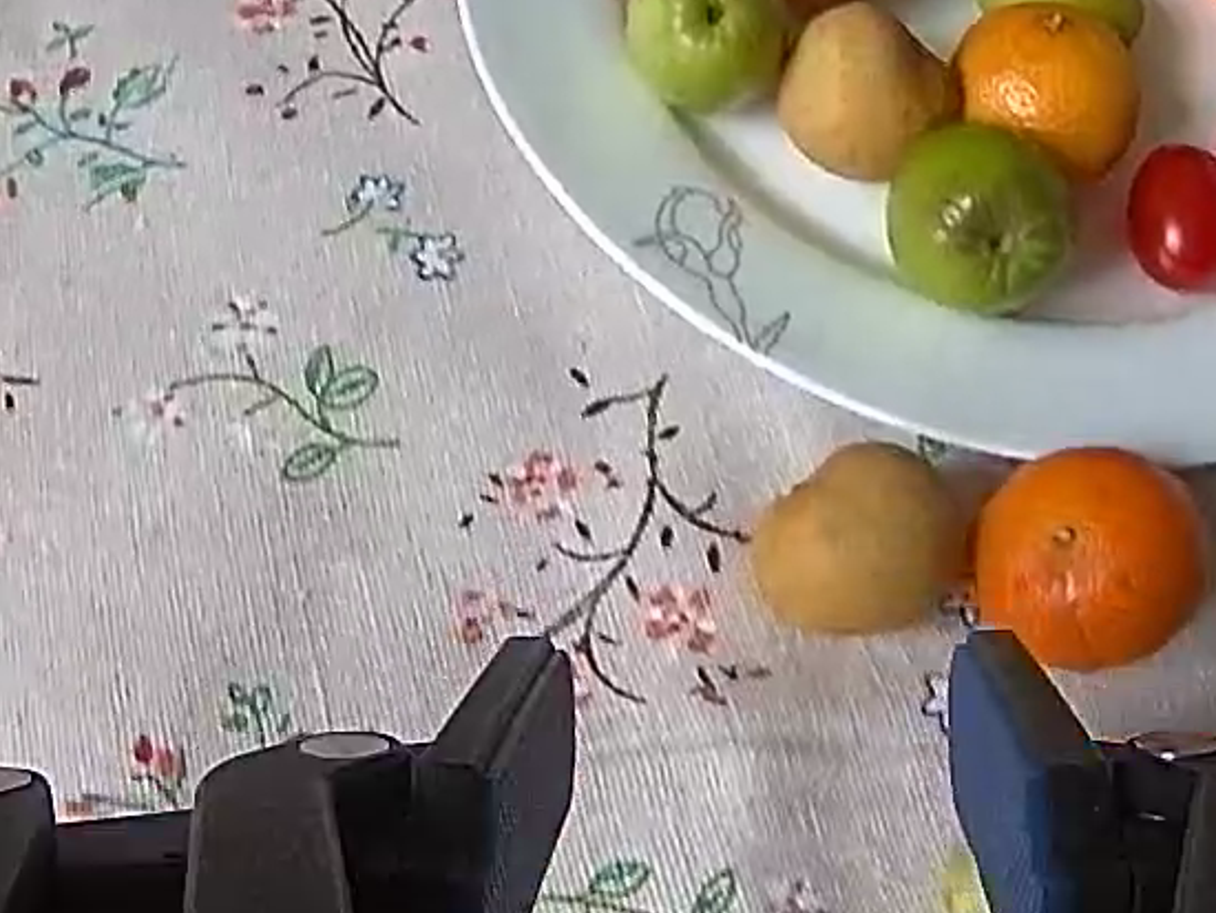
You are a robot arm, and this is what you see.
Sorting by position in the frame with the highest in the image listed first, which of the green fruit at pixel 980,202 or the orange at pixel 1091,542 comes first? the green fruit
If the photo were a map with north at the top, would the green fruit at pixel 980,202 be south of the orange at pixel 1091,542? no
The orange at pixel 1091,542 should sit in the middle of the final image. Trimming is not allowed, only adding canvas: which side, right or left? right
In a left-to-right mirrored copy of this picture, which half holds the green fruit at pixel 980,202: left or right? left
